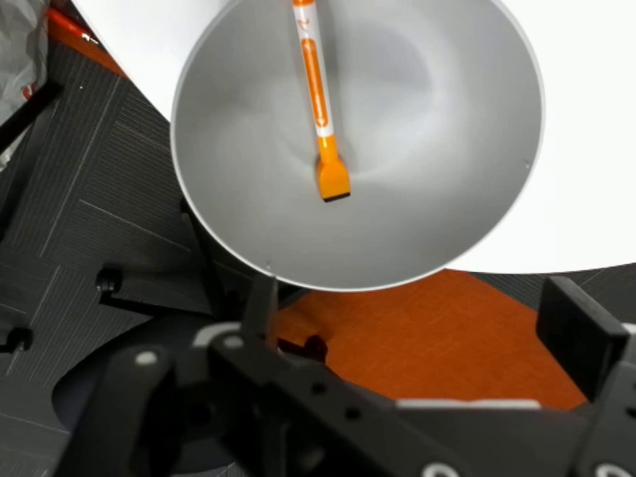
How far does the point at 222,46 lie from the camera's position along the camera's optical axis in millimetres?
202

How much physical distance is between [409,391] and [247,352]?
161.8cm

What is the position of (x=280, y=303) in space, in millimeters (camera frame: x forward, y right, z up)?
(1185, -91, -159)

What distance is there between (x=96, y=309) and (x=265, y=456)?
4.757 ft

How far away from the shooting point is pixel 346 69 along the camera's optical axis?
0.26 meters

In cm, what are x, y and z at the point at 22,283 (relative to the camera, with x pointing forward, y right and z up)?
(133.8, -81.5, -12.5)

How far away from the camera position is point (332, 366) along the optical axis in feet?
5.04

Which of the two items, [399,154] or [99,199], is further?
[99,199]

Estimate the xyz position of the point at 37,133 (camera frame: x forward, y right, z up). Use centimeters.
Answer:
(106.2, -61.4, 23.0)

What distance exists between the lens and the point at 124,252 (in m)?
1.26

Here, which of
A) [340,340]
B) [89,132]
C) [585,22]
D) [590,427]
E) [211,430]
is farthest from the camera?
[340,340]

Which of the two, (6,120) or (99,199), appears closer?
(6,120)

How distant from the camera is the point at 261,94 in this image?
0.25 meters

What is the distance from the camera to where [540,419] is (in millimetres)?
92

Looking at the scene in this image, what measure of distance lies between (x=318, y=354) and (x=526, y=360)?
2.185 ft

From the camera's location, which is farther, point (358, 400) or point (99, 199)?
point (99, 199)

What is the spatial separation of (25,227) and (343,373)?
1.00 meters

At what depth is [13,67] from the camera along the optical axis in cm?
85.2

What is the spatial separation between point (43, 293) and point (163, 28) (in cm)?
134.1

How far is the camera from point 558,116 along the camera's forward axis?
28.7 centimetres

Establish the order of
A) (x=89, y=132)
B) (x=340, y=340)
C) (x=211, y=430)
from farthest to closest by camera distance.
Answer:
(x=340, y=340) > (x=89, y=132) > (x=211, y=430)

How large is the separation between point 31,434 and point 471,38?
212.4 centimetres

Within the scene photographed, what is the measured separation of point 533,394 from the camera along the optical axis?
164.4cm
